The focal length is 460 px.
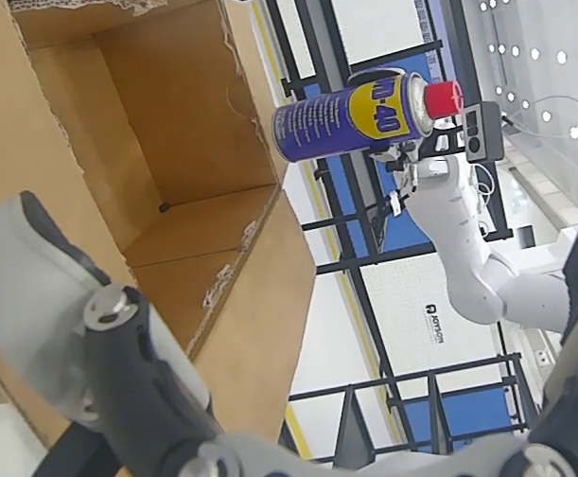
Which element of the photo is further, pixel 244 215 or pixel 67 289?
pixel 244 215

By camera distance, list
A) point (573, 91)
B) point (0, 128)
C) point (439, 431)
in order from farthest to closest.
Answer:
point (573, 91) → point (439, 431) → point (0, 128)

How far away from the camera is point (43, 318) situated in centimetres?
9.3

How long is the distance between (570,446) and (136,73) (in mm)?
558

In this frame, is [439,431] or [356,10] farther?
[356,10]

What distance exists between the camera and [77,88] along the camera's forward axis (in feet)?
1.588

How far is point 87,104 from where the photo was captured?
497mm

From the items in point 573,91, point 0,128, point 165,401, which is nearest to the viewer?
point 165,401

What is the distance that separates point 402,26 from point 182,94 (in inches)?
111.10

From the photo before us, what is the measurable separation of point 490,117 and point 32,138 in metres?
0.423

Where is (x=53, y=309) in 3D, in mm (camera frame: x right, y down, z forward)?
(-43, 13, 93)

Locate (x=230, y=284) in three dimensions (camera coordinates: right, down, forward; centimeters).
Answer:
(-4.7, 3.7, 39.9)

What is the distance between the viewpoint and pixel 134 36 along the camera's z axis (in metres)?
0.509

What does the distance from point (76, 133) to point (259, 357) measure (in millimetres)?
285

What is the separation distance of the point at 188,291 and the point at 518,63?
689.4 cm

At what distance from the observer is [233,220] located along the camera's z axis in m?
0.502

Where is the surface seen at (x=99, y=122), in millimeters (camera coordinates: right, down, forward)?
(-202, -125, 512)

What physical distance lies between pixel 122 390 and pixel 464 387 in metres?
3.938

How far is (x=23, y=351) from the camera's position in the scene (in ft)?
0.303

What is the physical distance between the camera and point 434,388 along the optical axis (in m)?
1.745

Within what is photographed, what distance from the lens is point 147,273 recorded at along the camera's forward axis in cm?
45.4

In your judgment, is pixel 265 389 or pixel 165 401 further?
pixel 265 389

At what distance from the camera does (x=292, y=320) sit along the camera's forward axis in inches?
18.90
